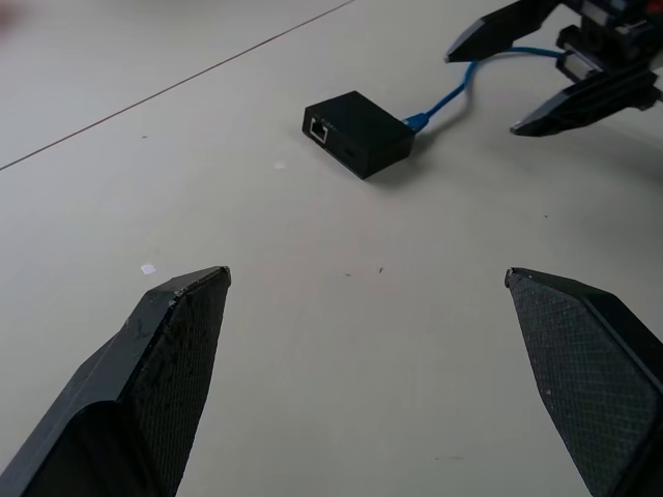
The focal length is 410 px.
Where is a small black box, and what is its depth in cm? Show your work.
Position in the image: (363, 135)
Edges: (321, 102), (395, 161)
Span in the image = √((395 - 321)² + (161 - 102)²) = 95 px
Real span ≈ 6.3 cm
Depth = focal length × real span / span in the image = 410 × 6.3 / 95 = 27.2 cm
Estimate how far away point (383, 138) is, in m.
0.255
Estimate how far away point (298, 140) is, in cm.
26.1
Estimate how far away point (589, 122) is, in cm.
23.5
